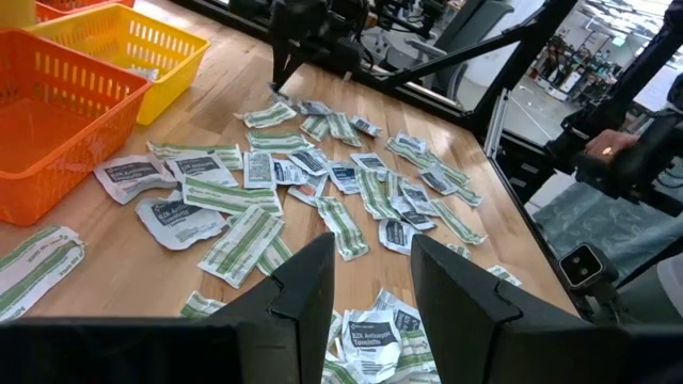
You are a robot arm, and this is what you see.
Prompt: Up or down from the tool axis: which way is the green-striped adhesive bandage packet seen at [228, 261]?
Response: down

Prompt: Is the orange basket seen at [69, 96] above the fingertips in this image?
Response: yep

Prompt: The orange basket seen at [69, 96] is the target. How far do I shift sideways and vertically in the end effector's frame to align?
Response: left 25.9 centimeters, up 3.4 centimeters

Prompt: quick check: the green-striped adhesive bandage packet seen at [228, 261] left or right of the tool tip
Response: left

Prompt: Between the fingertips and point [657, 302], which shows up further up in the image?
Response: the fingertips

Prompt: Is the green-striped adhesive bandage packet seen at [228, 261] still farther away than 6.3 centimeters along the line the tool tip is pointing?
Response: yep

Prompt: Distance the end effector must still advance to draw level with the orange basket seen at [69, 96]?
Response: about 22.3 centimeters

